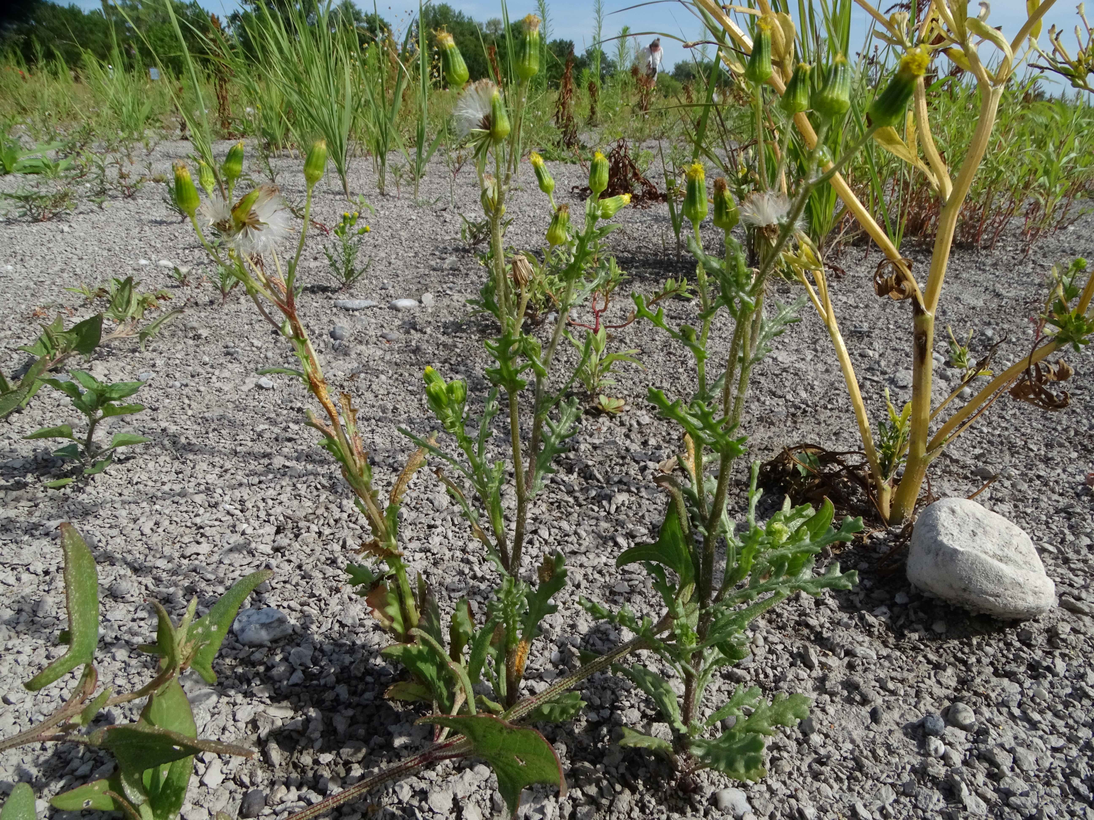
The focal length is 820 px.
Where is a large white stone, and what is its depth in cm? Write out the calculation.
Location: (978, 561)
Opposite edges: (916, 526), (1055, 605)
Size in the image = √((1055 − 916)² + (605 − 526)²) = 160 px
Real size ≈ 5.7 cm
Depth = focal length × real size ÷ size in the image = 820 × 5.7 ÷ 160 = 29.2 cm
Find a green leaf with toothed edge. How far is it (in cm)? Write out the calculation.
Location: (76, 610)
Opposite edges: (62, 676), (76, 529)
Size in the image = √((76 − 62)² + (676 − 529)²) = 148 px
Real size ≈ 3.9 cm
Depth = focal length × real size ÷ size in the image = 820 × 3.9 ÷ 148 = 21.6 cm
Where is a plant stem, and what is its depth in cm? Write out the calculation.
Location: (929, 312)
Opposite edges: (896, 522), (981, 82)
Size in the image = √((981 − 896)² + (522 − 82)²) = 448 px
Real size ≈ 16.4 cm
Depth = focal length × real size ÷ size in the image = 820 × 16.4 ÷ 448 = 30.0 cm
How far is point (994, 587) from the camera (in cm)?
28.9
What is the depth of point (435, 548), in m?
0.334
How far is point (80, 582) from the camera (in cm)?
22.1
